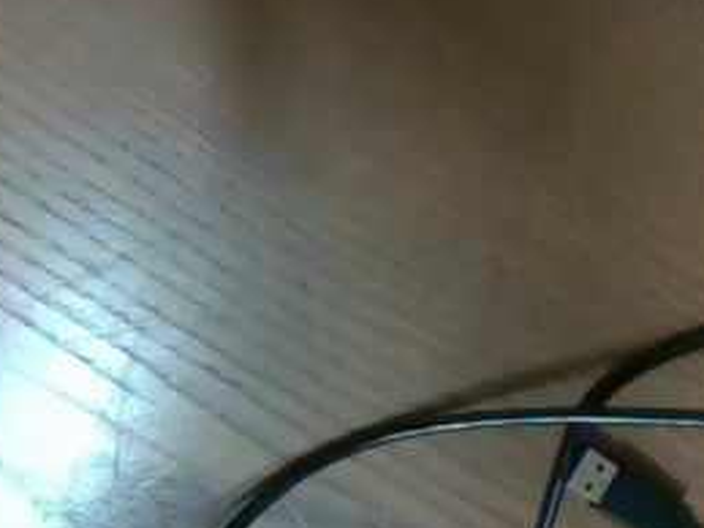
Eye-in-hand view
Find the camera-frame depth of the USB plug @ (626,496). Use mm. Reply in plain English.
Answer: 247mm from the camera.
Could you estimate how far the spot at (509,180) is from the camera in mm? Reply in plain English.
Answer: It's roughly 230mm from the lens.
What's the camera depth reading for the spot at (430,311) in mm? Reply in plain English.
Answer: 236mm.
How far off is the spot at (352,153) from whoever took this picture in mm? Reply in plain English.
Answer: 225mm.
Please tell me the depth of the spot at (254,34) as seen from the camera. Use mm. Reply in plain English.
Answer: About 217mm from the camera.
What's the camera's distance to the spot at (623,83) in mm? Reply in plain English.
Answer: Roughly 228mm from the viewpoint.
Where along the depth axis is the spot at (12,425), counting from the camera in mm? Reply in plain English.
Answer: I'd say 233mm.
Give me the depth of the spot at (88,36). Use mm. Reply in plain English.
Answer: It's roughly 214mm from the lens.
